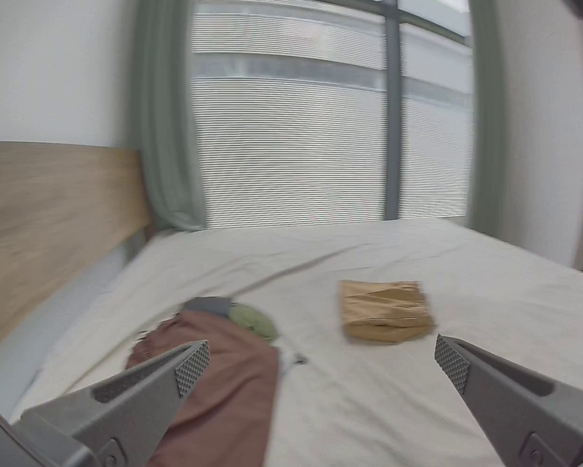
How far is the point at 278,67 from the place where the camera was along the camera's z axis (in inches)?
52.94

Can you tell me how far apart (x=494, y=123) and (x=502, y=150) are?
0.872 ft

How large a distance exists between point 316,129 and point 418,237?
37.15 inches

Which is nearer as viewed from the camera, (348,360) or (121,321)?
(348,360)

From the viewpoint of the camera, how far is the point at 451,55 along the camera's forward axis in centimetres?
146.0

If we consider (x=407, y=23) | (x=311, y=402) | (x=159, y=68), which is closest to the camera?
(x=311, y=402)

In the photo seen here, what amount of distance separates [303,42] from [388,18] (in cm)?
74.0

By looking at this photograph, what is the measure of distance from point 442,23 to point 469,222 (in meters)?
1.766

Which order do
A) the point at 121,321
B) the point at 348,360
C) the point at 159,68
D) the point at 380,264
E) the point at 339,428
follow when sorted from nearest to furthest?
the point at 339,428 < the point at 348,360 < the point at 121,321 < the point at 380,264 < the point at 159,68

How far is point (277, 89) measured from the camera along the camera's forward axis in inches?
54.59

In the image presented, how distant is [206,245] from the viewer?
1155 mm

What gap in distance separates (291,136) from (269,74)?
42.0cm

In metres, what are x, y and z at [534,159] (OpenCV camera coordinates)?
(1.993, -0.599, 1.351)

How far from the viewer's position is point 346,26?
4.367 feet

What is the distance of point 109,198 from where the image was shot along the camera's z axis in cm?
87.3

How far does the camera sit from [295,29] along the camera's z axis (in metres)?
1.289

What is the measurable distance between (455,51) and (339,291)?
7.404 ft

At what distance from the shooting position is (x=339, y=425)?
1.074 ft

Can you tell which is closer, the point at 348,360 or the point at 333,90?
the point at 348,360

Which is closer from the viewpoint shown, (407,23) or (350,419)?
(350,419)

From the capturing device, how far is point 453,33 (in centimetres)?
141.3

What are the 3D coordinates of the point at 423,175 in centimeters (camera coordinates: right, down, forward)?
(101.7, -44.4, 166.8)

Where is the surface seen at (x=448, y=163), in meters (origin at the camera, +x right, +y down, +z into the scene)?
(1.263, -0.563, 1.664)
